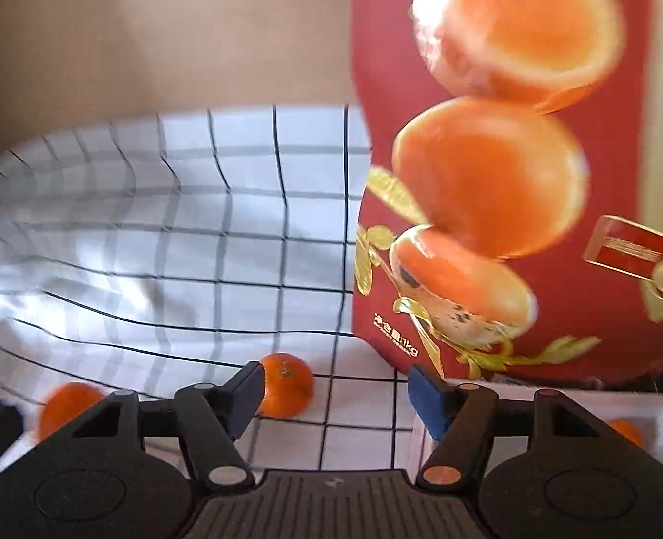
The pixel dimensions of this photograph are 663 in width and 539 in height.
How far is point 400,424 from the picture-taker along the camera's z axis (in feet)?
0.77

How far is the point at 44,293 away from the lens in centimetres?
26.6

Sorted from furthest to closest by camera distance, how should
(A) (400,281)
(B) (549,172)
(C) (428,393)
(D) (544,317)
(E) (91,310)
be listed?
(E) (91,310) → (A) (400,281) → (D) (544,317) → (B) (549,172) → (C) (428,393)

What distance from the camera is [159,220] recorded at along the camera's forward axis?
267mm

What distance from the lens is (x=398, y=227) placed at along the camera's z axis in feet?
0.63

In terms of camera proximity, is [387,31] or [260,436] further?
[260,436]

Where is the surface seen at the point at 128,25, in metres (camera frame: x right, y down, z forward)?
(-0.146, -0.178, 0.187)

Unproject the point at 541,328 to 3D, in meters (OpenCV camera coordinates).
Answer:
(0.111, 0.030, 0.167)

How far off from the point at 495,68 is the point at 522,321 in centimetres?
12.5

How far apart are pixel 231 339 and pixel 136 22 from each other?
0.26 metres

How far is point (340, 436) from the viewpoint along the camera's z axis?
230 millimetres

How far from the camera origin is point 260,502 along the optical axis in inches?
1.93

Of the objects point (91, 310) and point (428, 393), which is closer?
point (428, 393)

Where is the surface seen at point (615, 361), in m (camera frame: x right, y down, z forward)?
(0.169, 0.053, 0.162)

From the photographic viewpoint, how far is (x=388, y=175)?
18.2 centimetres

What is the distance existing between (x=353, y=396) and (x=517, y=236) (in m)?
0.16

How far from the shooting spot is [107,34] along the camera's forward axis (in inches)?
7.52

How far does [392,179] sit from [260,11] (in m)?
0.14

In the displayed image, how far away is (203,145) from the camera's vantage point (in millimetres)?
250

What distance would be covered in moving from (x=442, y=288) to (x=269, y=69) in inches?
6.86

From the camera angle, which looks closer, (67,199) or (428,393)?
(428,393)

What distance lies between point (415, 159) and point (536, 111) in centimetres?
6.2

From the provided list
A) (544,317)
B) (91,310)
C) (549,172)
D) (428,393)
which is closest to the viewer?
(428,393)
